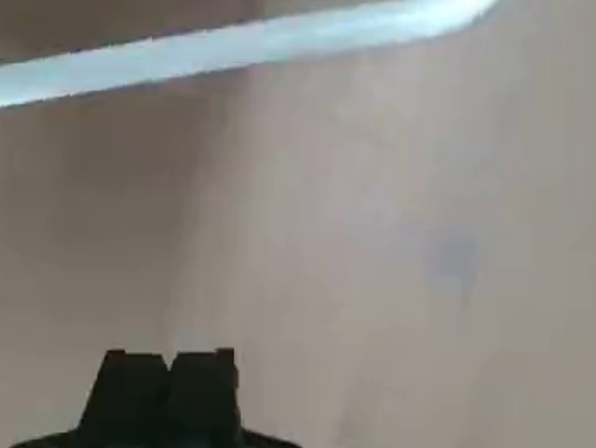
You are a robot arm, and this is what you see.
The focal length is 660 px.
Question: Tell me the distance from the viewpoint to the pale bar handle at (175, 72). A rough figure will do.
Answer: 0.12 m

